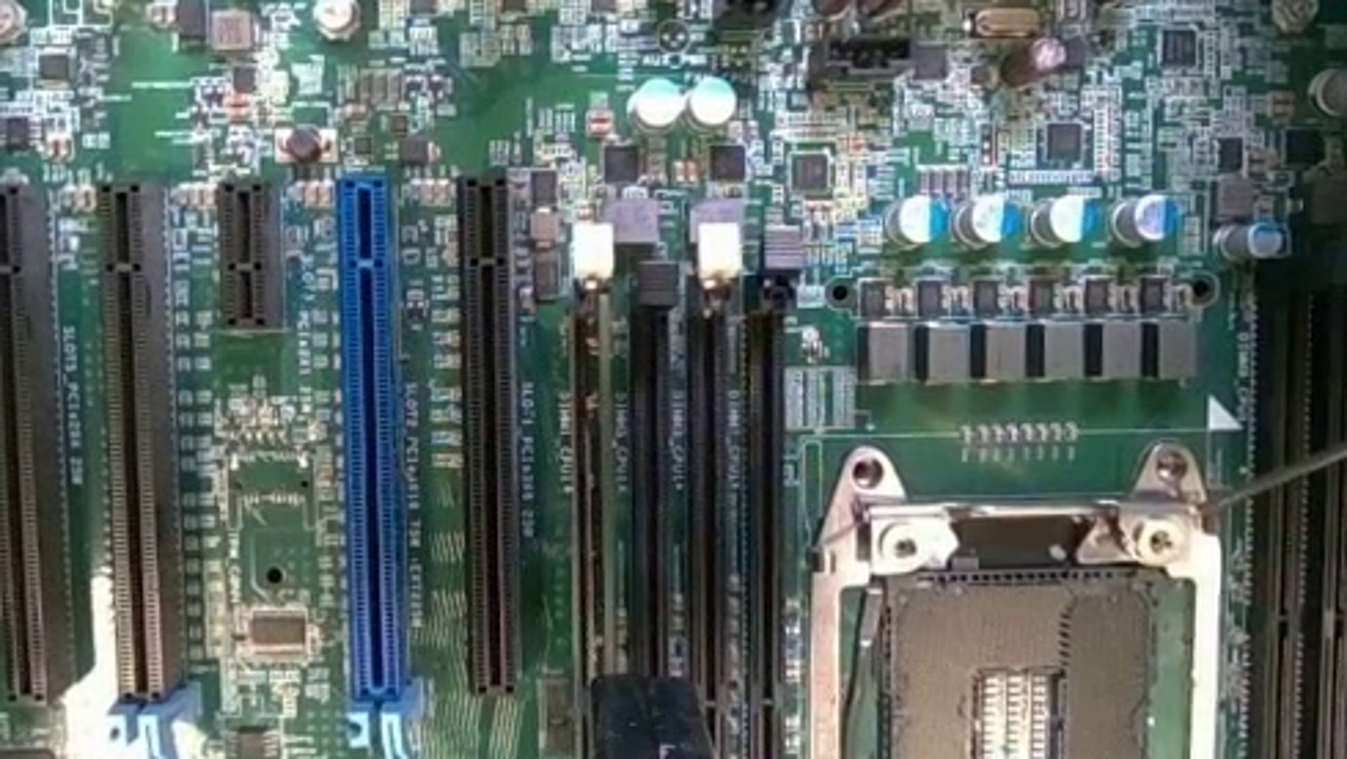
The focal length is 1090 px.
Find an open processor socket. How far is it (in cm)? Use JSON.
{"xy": [1018, 683], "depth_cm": 19.9}
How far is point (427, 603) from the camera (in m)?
0.197
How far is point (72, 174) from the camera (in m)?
0.191
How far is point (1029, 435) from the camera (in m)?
0.197
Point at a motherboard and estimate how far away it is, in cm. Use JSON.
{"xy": [287, 534], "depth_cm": 19.6}
